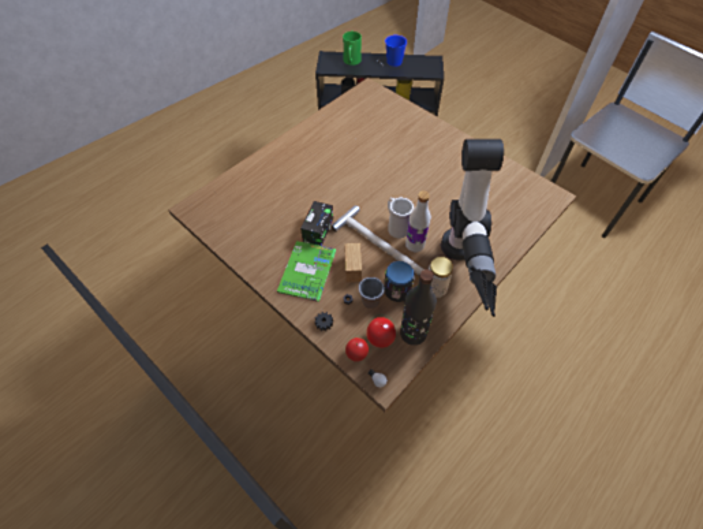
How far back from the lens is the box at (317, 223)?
About 1.46 metres.

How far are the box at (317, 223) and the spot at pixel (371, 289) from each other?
About 0.27 metres.

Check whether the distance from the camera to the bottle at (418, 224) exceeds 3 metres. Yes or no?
No.

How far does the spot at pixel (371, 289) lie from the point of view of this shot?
About 1.38 metres.

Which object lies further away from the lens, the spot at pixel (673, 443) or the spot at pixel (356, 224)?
The spot at pixel (673, 443).

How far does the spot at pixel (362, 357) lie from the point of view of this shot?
About 1.25 metres.

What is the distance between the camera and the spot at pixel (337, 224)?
About 1.51 metres.

